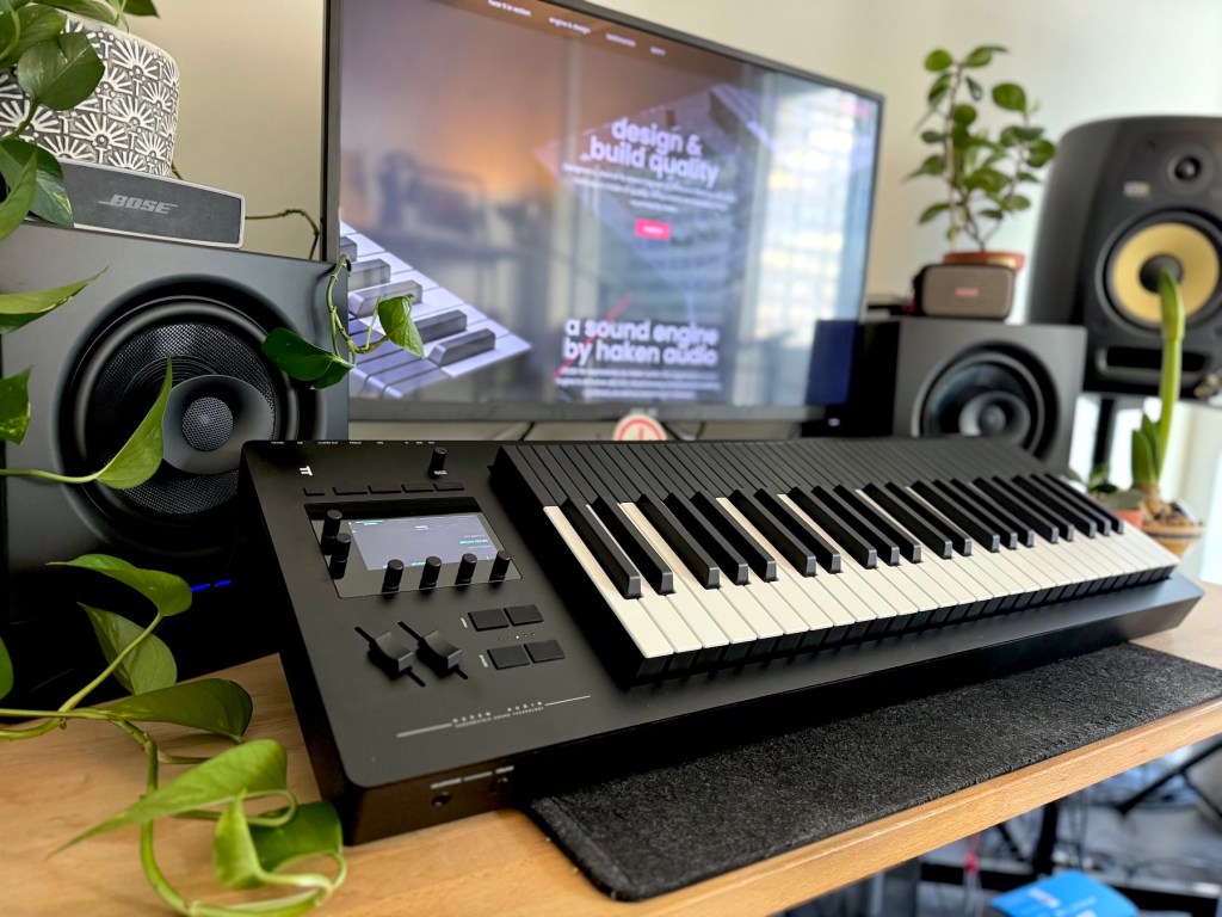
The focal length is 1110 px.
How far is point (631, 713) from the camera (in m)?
0.645
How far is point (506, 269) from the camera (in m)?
1.137
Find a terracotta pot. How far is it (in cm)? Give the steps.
Position in the image: (986, 258)
Edge pixels: (943, 257), (1025, 260)
Size in the image = sqrt((1025 - 943)^2 + (260 - 257)^2) = 82 px
True size: about 11.1 cm
Depth = focal length * true size / size in the image = 1110 * 11.1 / 82 = 150.3 cm
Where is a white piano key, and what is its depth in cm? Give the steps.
Position in the image: (612, 596)
Edge pixels: (545, 506), (664, 657)
Size in the image = sqrt((664 - 545)^2 + (657 - 506)^2) = 192 px
True size: about 11.8 cm
Depth = focal length * true size / size in the image = 1110 * 11.8 / 192 = 68.2 cm
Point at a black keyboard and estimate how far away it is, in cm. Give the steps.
Position in the image: (654, 601)
Edge pixels: (281, 629), (1167, 557)
Size in the image = sqrt((1167 - 281)^2 + (629 - 557)^2) = 889 px
True size: about 58.7 cm
Depth = focal length * true size / size in the image = 1110 * 58.7 / 889 = 73.3 cm
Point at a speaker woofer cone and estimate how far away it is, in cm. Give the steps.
Position in the image: (199, 374)
Edge pixels: (131, 530), (216, 296)
Size in the image = sqrt((216 - 131)^2 + (530 - 296)^2) = 249 px
True size: about 17.4 cm
Depth = focal length * true size / size in the image = 1110 * 17.4 / 249 = 77.6 cm
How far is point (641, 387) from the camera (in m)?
1.263
